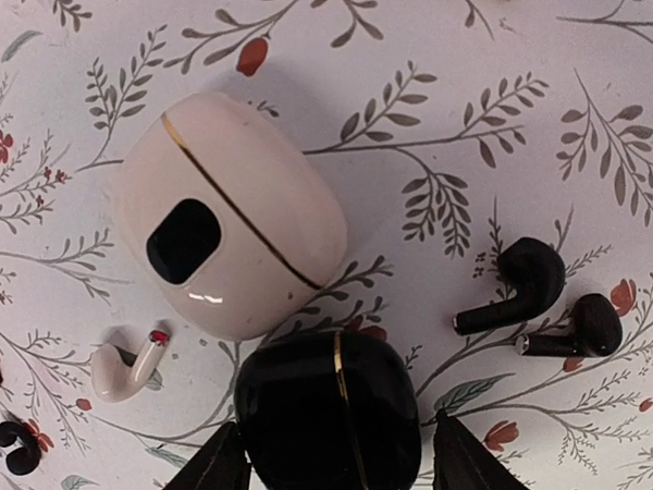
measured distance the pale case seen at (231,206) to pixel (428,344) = 62 millimeters
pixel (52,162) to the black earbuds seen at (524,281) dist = 141 millimeters
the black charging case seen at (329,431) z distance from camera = 75 millimeters
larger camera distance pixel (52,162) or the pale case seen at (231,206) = pixel (52,162)
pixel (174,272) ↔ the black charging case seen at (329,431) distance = 48 millimeters
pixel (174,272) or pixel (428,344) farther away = pixel (428,344)
